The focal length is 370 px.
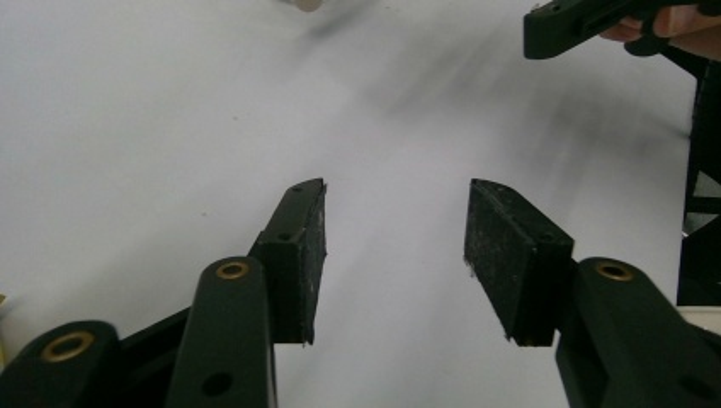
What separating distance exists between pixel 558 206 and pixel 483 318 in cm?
10.1

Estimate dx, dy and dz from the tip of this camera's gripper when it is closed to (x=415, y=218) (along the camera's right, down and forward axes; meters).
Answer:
(0.021, 0.006, 0.095)

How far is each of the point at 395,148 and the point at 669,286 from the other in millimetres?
198

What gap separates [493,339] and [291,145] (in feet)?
0.486

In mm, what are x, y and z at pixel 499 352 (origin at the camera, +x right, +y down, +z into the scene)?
(69, 74, 184)

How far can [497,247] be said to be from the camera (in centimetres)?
8.8

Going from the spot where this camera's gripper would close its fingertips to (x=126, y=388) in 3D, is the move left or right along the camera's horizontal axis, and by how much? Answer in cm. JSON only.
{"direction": "left", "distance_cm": 4.8}

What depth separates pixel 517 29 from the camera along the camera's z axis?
31.9 centimetres

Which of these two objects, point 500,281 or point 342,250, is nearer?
point 500,281

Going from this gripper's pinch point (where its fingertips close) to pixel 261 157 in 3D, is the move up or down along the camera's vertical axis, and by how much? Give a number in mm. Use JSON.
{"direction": "up", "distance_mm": 27}

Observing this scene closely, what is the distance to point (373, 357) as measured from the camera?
0.546 ft

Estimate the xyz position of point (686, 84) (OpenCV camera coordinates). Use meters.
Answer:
(0.315, -0.117, 0.355)

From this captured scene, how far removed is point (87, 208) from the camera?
0.532ft

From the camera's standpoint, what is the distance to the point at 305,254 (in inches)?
3.24

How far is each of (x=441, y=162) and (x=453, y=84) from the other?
0.073 m

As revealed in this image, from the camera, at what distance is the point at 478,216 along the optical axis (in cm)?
9.9

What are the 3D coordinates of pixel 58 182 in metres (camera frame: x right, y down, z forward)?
(-0.135, -0.010, 0.164)

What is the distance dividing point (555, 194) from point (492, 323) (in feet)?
0.349

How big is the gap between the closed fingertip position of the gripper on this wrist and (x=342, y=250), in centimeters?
8.0

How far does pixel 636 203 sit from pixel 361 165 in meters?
0.204

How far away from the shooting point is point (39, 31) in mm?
196

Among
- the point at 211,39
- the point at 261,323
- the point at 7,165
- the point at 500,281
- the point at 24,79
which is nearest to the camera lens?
the point at 261,323

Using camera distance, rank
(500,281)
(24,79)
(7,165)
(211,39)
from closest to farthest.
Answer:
(500,281) → (7,165) → (24,79) → (211,39)

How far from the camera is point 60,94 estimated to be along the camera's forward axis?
7.19 inches

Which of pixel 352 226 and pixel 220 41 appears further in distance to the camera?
pixel 220 41

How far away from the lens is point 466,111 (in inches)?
10.14

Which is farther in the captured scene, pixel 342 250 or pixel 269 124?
pixel 269 124
